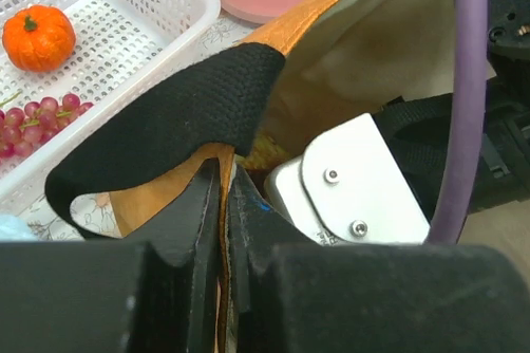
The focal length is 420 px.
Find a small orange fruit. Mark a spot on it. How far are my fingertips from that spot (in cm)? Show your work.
Where the fingertips would meet: at (224, 172), depth: about 14.9 cm
Small orange fruit: at (38, 37), depth: about 45.6 cm
Ahead = object depth - fingertip depth = 45.6 - 14.9 = 30.7 cm
Right of the fingertips: about -20.9 cm
Down from the fingertips: about -11.2 cm
Distance = sqrt(ahead^2 + right^2 + down^2) = sqrt(30.7^2 + (-20.9)^2 + (-11.2)^2) = 38.8 cm
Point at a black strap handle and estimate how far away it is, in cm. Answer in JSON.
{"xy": [175, 122], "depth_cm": 13.2}
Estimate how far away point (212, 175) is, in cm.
11.8
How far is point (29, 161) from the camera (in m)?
0.330
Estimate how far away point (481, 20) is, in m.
0.116
